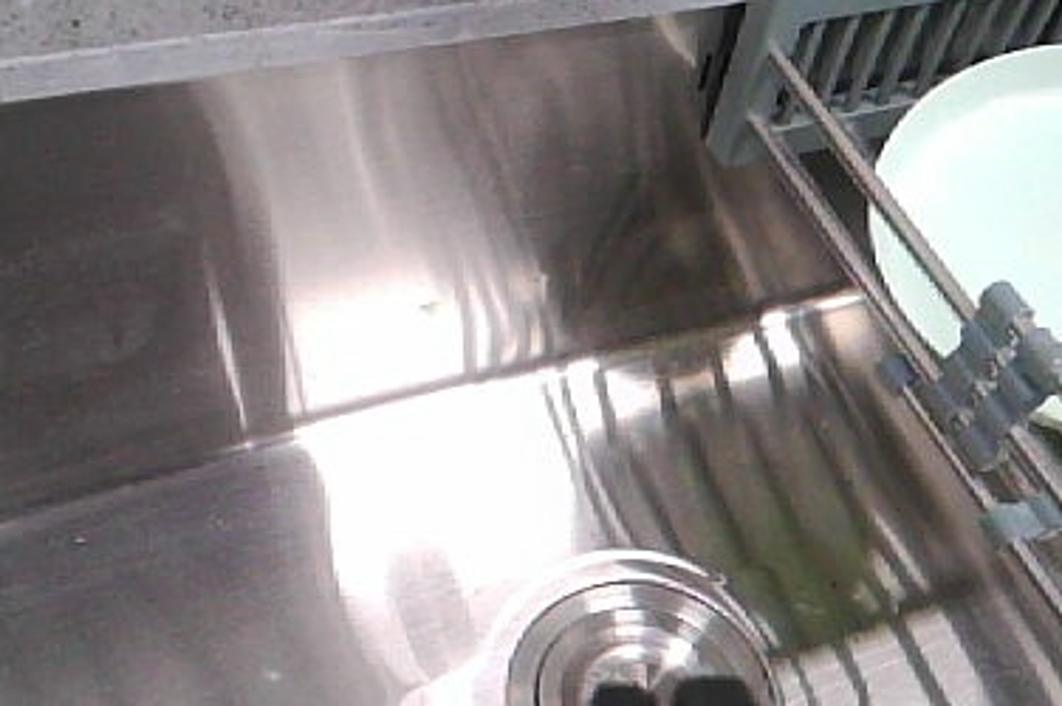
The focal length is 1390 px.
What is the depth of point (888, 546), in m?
0.640
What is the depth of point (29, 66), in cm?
42.1
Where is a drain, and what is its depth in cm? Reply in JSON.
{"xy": [639, 619], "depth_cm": 59.3}
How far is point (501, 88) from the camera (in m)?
0.511
